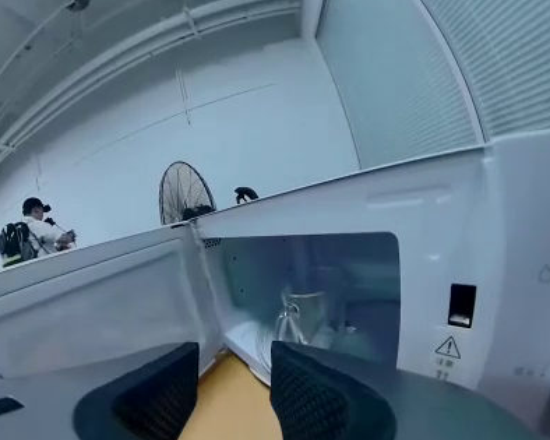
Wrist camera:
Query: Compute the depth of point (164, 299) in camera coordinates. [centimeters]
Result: 25.3 centimeters.
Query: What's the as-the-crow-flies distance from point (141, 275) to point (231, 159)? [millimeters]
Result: 1692 millimeters.
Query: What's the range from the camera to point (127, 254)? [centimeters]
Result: 21.5 centimeters.
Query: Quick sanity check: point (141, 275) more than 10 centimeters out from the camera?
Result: Yep.
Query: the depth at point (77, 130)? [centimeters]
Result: 174.1 centimeters.
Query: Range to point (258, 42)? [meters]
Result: 1.756 meters.
